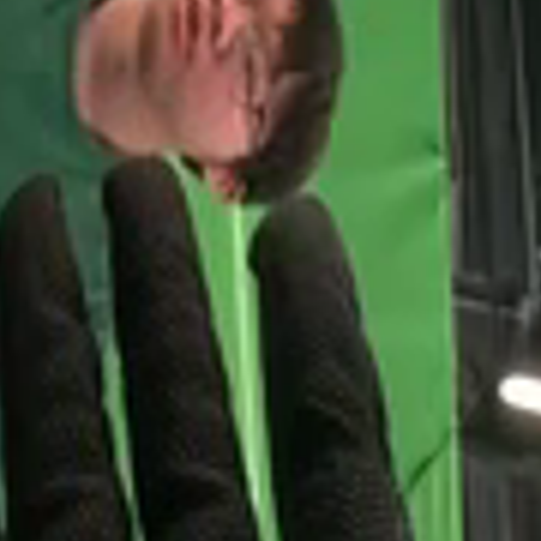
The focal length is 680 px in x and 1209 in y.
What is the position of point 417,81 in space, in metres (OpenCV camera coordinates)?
(0.253, -0.187, 1.293)

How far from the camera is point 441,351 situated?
1.283m

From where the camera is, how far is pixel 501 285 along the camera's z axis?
1.884 m

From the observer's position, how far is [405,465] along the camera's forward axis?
4.129 ft

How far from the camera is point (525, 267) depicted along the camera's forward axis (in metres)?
1.820

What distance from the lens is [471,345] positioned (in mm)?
1976

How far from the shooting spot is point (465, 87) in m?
1.949

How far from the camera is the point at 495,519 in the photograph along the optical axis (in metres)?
1.926

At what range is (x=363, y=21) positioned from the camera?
127.5 cm

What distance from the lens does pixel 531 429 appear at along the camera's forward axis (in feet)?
6.033
